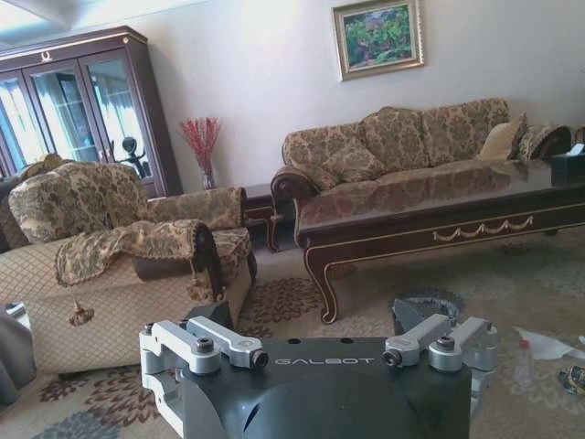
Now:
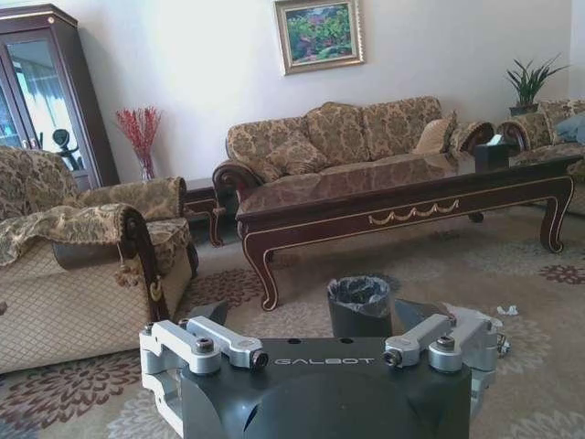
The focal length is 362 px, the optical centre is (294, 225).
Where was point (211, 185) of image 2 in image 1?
[269, 192]
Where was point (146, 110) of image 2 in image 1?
[207, 119]
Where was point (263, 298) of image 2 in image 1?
[323, 311]
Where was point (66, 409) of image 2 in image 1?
[143, 409]
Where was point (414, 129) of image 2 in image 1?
[478, 133]
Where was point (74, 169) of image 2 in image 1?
[141, 176]
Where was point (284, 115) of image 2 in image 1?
[341, 121]
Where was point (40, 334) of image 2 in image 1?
[120, 337]
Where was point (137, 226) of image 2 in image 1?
[206, 241]
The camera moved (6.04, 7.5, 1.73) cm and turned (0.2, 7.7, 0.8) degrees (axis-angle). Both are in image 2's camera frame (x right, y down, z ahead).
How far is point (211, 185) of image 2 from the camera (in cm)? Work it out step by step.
In image 1: (269, 192)
Lens distortion: small
With the camera's turn undone = (269, 192) rotated by (-0.2, -7.7, -0.8) degrees = (219, 193)
Disparity in x = 219 − 211 = 8 px, too small to triangulate
Depth ≈ 290.2 cm
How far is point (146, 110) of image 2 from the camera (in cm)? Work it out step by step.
In image 1: (207, 119)
Lens distortion: small
With the camera's turn undone = (207, 119) rotated by (-0.2, -7.7, -0.8) degrees = (152, 117)
Disparity in y = 117 − 110 = 7 px, too small to triangulate
Depth ≈ 339.0 cm
